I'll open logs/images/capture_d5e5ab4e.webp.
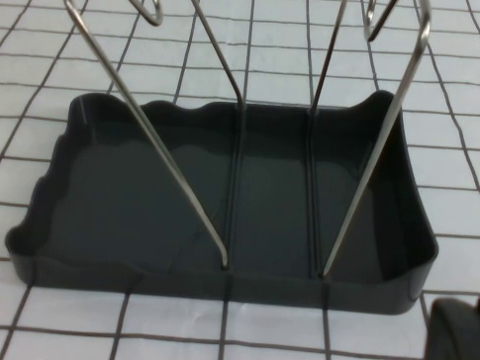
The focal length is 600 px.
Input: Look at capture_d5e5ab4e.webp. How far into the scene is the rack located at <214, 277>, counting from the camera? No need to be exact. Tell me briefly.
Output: 29 cm or so.
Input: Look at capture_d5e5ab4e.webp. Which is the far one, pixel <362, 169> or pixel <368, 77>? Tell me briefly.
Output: Pixel <368, 77> sits farther back.
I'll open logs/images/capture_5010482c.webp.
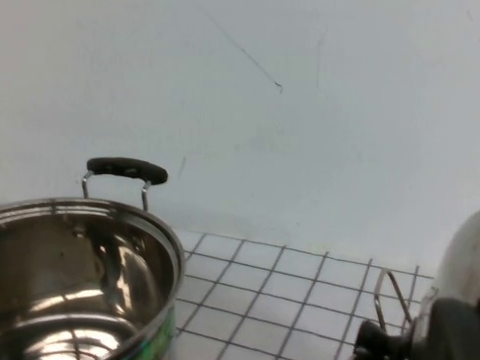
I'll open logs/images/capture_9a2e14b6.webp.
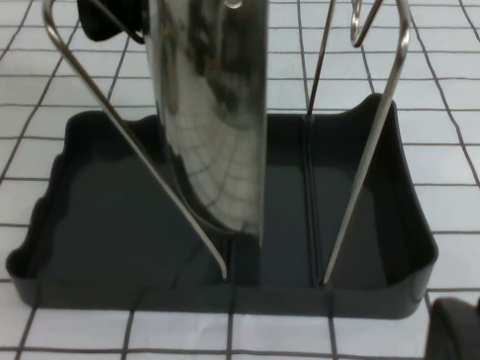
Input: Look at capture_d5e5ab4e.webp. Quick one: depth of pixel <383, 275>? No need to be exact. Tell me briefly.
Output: Pixel <383, 275> sits about 33 cm away.
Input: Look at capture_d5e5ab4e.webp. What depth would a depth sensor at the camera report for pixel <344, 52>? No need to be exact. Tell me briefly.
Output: It's roughly 50 cm from the lens.
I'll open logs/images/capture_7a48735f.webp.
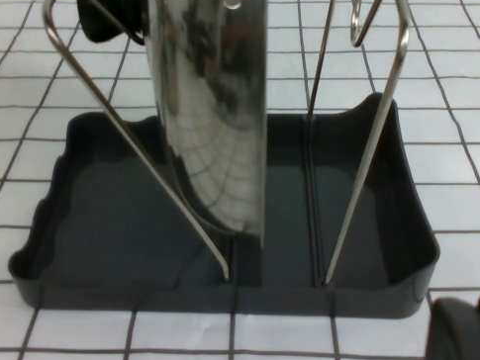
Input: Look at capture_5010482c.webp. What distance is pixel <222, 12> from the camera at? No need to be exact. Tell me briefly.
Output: Its depth is about 56 cm.
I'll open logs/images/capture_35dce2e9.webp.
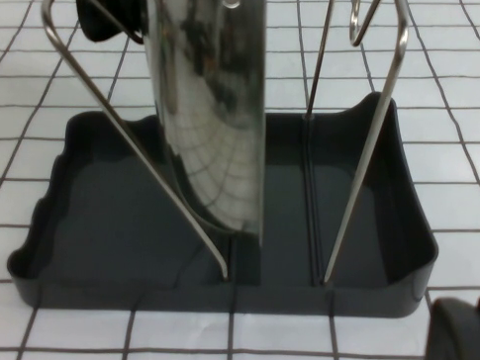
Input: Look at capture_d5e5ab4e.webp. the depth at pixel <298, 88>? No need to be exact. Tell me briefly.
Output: Somewhere near 46 cm.
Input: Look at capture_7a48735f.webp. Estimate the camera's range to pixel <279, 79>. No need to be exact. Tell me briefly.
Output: 48 cm, roughly.
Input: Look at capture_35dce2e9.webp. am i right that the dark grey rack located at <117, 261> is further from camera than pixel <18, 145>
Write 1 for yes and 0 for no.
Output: 0
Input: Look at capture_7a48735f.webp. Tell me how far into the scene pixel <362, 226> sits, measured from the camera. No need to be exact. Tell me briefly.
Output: 35 cm.
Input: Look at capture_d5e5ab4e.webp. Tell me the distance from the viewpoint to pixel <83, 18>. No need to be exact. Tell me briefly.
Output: I'd say 52 cm.
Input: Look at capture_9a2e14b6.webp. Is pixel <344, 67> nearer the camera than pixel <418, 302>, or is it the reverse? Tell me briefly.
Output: Pixel <418, 302> is in front.
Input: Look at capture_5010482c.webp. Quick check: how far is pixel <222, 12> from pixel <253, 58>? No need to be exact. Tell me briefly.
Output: 5 cm
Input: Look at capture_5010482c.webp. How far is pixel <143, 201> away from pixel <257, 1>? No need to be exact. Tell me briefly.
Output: Straight line: 21 cm.
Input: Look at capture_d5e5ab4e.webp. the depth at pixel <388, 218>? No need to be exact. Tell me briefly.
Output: Maybe 35 cm.
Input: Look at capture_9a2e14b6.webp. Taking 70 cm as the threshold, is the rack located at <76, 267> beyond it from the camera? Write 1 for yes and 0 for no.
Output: 0
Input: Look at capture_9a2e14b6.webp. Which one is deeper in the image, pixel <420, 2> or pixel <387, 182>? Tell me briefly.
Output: I think pixel <420, 2>.
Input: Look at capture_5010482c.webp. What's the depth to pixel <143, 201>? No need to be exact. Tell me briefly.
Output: Maybe 54 cm.
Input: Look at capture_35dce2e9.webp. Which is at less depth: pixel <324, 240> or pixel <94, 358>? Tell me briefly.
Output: Should be pixel <94, 358>.
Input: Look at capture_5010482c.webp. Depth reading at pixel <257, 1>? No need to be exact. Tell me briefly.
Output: 55 cm from the camera.
